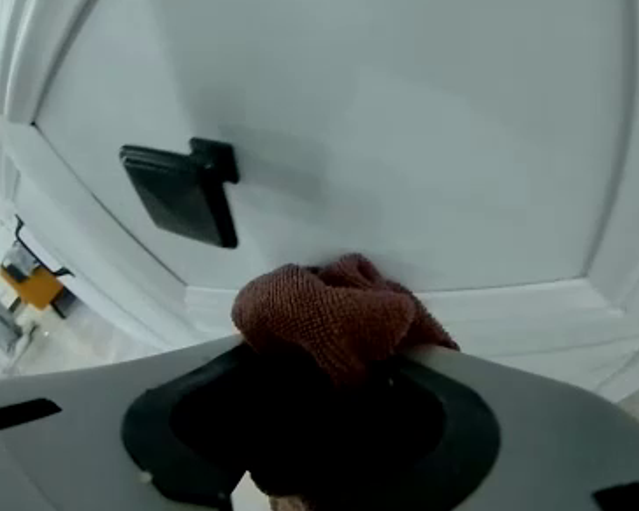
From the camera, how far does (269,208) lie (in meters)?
0.081

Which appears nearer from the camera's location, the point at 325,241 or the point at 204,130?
the point at 204,130

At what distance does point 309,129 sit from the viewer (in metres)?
0.057

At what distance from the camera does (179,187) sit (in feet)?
0.191

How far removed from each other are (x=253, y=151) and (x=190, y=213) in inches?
0.93

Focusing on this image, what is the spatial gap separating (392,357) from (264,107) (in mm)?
84

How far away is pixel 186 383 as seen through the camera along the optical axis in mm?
68

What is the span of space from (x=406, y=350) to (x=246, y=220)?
0.233 ft

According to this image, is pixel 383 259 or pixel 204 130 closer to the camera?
pixel 204 130

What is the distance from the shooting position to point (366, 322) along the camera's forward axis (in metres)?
0.089

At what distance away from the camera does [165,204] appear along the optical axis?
65mm

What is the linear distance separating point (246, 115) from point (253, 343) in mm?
71

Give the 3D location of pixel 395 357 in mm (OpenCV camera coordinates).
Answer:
(25, 34, 87)

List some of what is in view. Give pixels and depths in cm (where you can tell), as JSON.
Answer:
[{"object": "black handle", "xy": [183, 188], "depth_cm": 5.9}, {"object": "sink cabinet", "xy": [408, 20]}, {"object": "cloth", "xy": [329, 308], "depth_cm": 9.0}]

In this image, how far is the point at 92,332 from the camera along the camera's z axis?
118.7cm

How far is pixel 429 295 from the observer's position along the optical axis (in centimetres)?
9.3

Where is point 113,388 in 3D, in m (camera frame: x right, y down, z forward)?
(-0.054, 0.039, 0.059)
